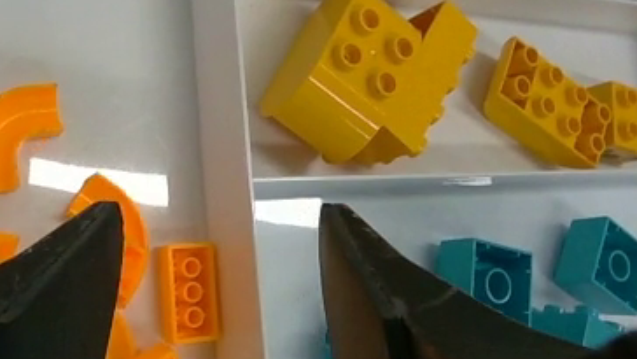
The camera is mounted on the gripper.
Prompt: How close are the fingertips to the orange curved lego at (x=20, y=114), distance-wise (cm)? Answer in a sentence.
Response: From the fingertips, the distance to the orange curved lego at (x=20, y=114) comes to 10cm.

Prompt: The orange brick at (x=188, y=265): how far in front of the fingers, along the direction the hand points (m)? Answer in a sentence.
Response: Along where the gripper points, the separation between its tips and the orange brick at (x=188, y=265) is 0.03m.

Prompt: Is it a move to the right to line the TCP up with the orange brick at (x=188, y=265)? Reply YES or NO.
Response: NO

